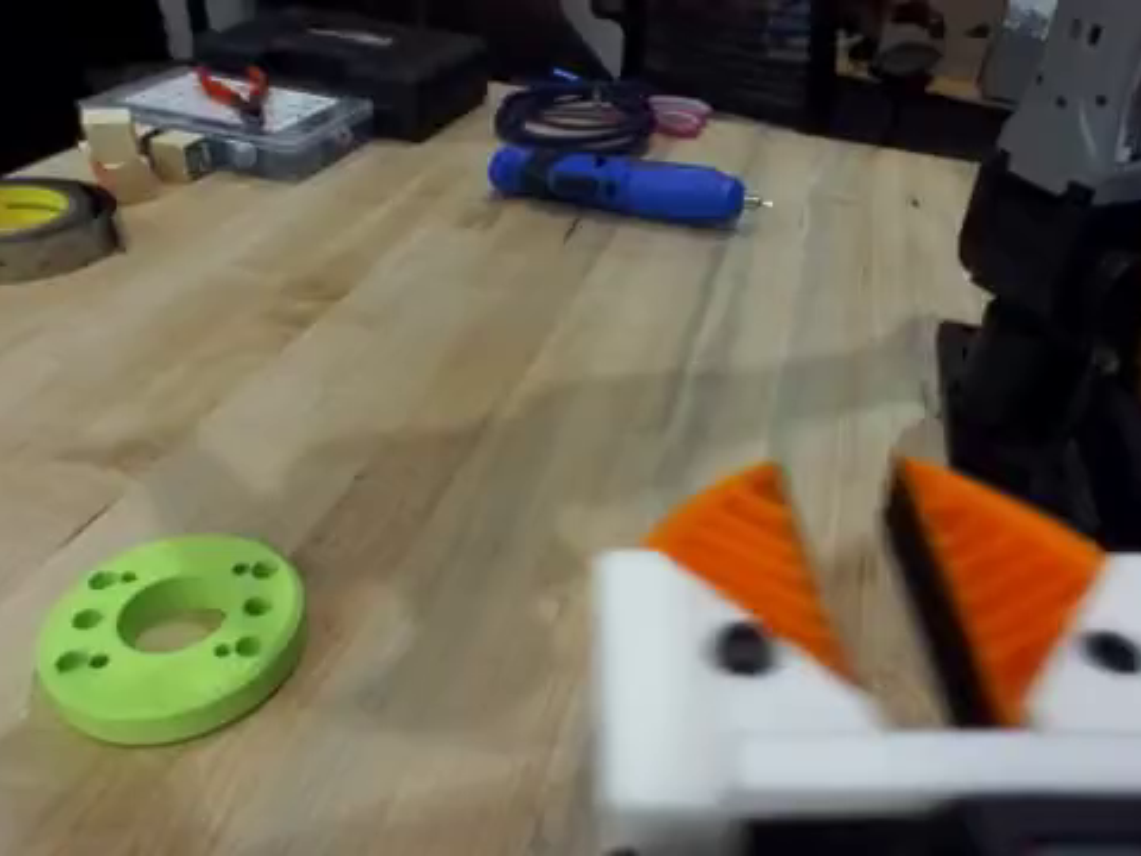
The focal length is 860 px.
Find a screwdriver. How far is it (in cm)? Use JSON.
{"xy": [690, 193], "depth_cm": 66.5}
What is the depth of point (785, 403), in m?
0.51
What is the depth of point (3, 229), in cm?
55.6
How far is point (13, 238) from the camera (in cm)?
52.1
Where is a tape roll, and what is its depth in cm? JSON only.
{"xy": [8, 229], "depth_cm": 55.6}
